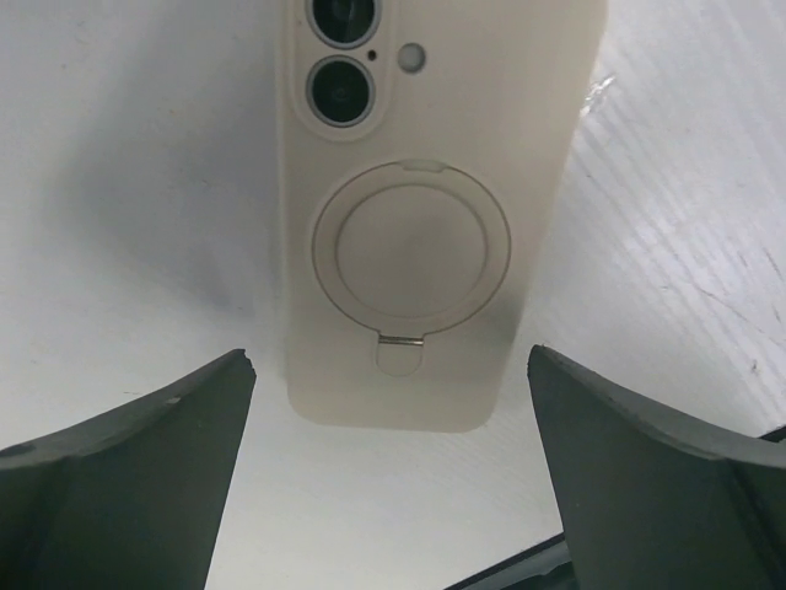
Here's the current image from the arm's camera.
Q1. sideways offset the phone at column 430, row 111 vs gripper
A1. That's 1.0cm right.

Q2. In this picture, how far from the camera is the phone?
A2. That's 11.7cm.

